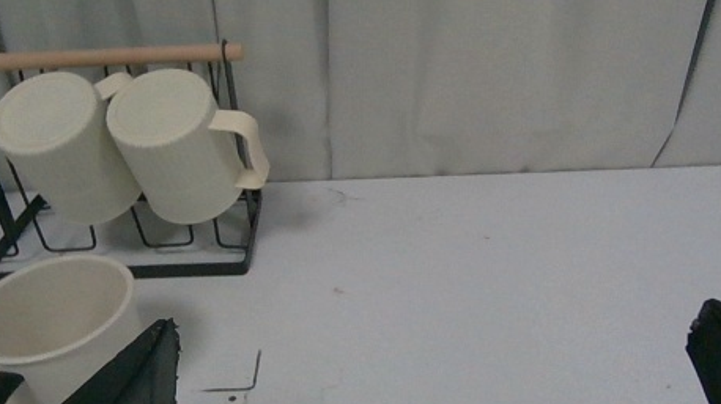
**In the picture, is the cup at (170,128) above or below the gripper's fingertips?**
In the picture, the cup at (170,128) is above the gripper's fingertips.

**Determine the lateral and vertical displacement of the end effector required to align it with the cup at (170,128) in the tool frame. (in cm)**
It's 13.6 cm to the left and 11.2 cm down.

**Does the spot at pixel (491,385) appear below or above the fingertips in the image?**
In the image, the spot at pixel (491,385) is below the fingertips.

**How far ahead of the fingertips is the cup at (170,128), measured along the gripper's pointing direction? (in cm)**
I'd say 31.1 cm.

